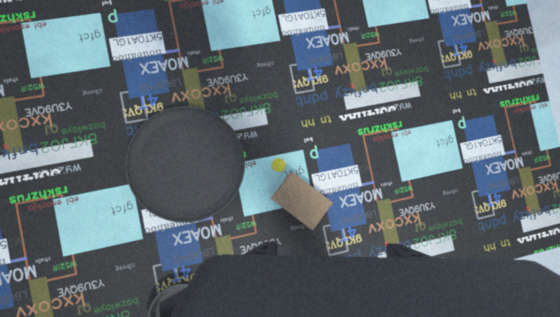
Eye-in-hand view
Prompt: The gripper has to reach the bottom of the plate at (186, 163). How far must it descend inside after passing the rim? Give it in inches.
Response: 0.4

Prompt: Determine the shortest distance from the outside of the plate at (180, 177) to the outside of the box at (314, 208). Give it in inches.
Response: 1.9

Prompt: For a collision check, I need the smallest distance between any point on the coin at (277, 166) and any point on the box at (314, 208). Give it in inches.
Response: 0.4

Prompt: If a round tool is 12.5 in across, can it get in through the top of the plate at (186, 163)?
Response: no

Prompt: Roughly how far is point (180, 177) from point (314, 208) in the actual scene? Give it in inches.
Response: 7.6

